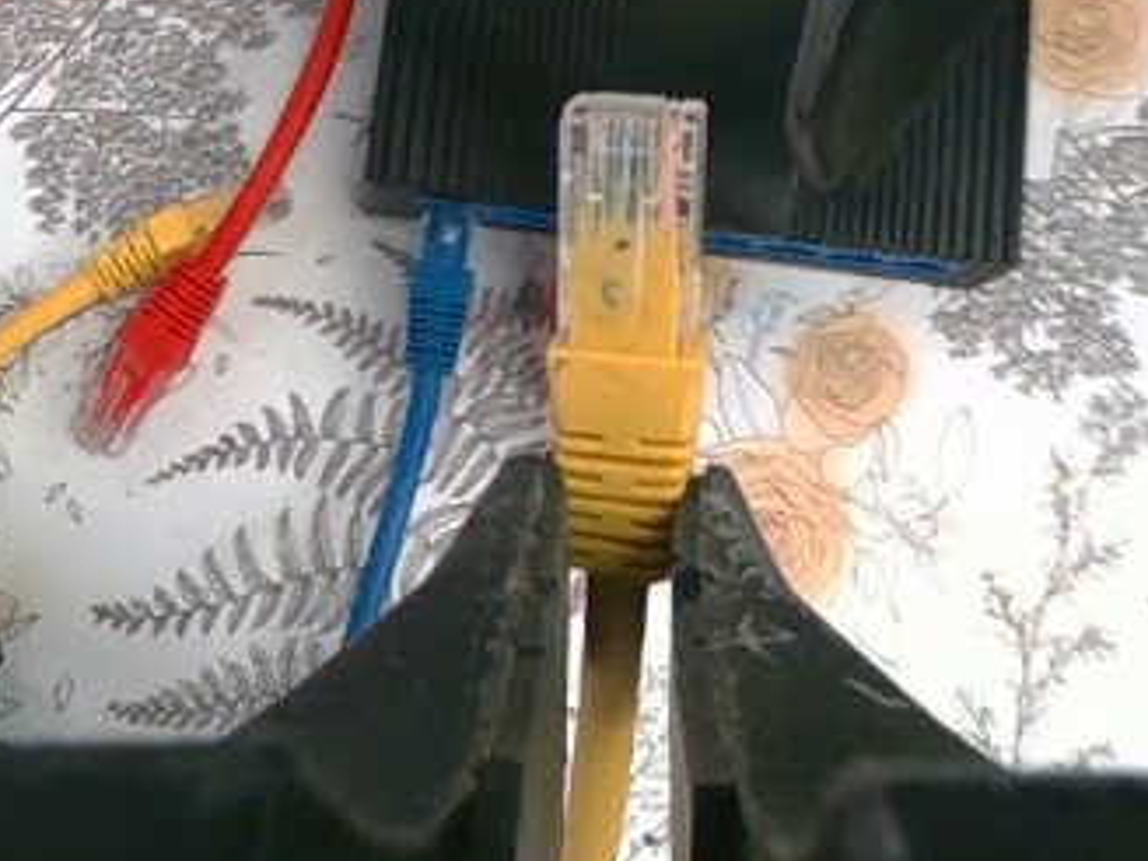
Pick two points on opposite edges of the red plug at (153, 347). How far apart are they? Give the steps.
Physical span: about 4.7 cm
Edge pixels: (82, 441), (216, 267)
Span in the image = sqrt((216 - 82)^2 + (441 - 267)^2) = 220 px
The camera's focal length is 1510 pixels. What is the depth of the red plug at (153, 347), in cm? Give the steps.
Distance from the camera = focal length * physical span / span in the image = 1510 * 4.7 / 220 = 32.3 cm
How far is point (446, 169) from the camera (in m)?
0.306
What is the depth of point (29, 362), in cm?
31.3
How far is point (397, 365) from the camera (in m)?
0.324
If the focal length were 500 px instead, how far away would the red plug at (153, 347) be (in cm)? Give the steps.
Distance from the camera = focal length * physical span / span in the image = 500 * 4.7 / 220 = 10.7 cm
